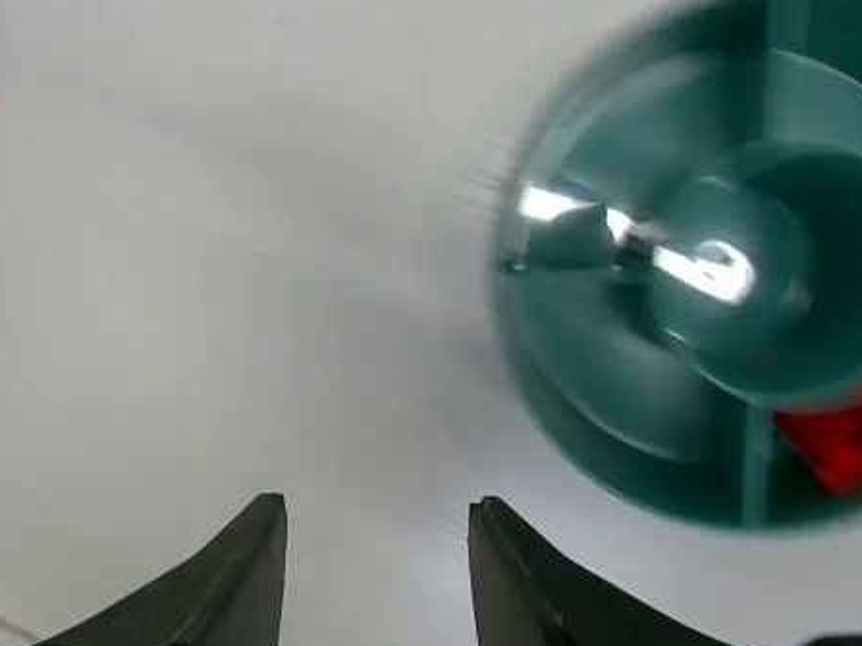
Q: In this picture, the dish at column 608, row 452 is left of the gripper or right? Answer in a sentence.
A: Relative to my fingers, the dish is on my right.
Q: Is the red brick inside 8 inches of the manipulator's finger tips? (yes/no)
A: yes
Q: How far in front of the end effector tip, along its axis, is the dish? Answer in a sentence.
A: For the fingertips to be even with the dish, the arm must advance 2.3 inches.
